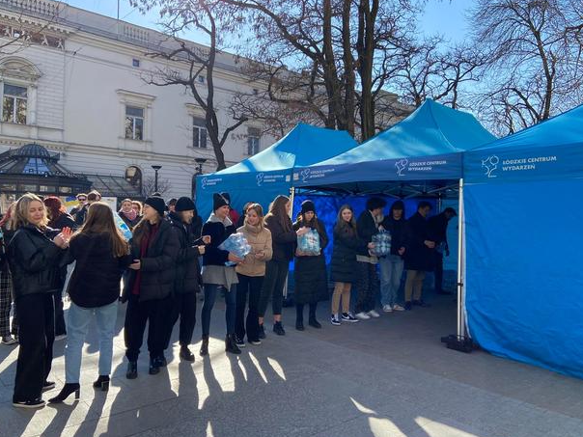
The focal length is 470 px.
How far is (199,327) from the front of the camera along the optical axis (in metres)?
6.74

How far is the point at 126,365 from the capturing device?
201 inches

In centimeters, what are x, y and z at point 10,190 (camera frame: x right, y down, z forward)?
(-1282, -128, 2159)

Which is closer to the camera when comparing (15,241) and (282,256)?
(15,241)

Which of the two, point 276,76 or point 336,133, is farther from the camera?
point 276,76

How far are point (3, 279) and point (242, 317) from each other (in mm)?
2810

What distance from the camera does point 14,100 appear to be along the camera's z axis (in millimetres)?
25363

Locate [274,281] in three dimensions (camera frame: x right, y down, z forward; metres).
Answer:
(-0.22, 0.82, 6.19)

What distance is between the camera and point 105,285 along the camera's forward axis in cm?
402

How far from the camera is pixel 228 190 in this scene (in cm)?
996

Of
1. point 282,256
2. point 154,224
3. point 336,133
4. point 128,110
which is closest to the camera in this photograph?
point 154,224

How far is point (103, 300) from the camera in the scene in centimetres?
403

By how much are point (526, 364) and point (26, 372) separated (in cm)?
495

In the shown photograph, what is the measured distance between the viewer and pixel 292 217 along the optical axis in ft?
30.2

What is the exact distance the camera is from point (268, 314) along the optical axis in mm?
7668

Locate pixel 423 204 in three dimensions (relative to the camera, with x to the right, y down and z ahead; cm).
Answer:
(239, -26, 849)

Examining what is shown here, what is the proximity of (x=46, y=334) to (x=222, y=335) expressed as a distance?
104 inches

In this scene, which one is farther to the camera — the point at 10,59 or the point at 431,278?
the point at 10,59

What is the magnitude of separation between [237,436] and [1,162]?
81.2ft

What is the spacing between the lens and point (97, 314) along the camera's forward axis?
4.17m

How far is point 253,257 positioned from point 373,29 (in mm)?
12411

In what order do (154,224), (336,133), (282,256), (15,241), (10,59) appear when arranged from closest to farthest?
(15,241), (154,224), (282,256), (336,133), (10,59)

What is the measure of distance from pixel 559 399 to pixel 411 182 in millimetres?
5313
